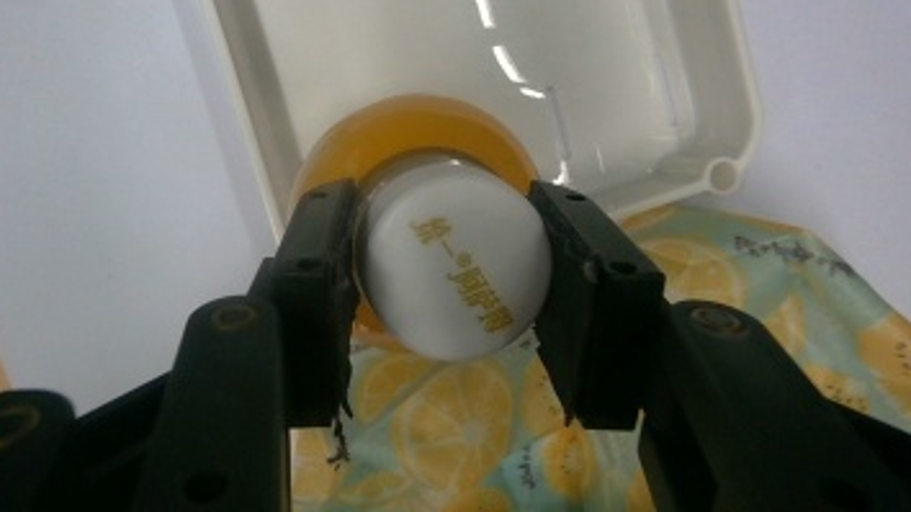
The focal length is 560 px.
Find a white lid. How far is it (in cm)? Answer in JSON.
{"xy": [456, 263], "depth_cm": 8.8}
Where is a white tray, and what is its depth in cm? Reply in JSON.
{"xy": [539, 6], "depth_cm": 25.2}
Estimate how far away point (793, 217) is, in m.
0.277
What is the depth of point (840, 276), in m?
0.197
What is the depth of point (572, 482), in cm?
27.1
